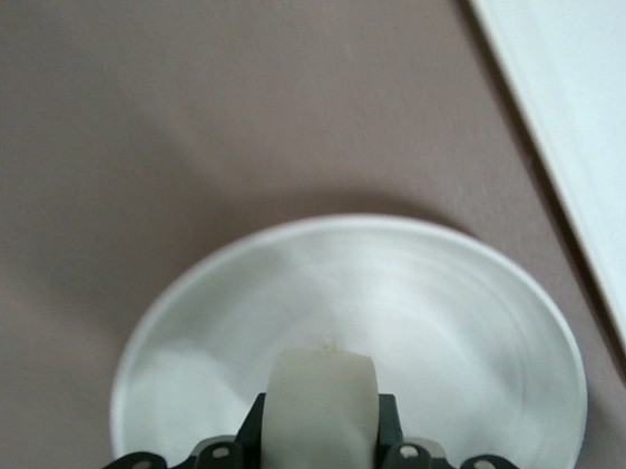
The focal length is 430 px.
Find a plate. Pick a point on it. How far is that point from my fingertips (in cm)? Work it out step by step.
Where the fingertips would meet: pixel (325, 435), depth ≈ 16.4 cm
Plate: pixel (473, 350), depth ≈ 19.6 cm
Forward = object depth - fingertip depth = 19.6 - 16.4 = 3.2 cm
Right of the fingertips ≈ 6.6 cm
Down from the fingertips ≈ -2.7 cm
Total distance = sqrt(forward^2 + right^2 + down^2) = sqrt(3.2^2 + 6.6^2 + (-2.7)^2) = 7.8 cm
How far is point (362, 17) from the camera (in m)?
0.149
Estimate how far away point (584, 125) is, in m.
0.168
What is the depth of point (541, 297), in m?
0.177
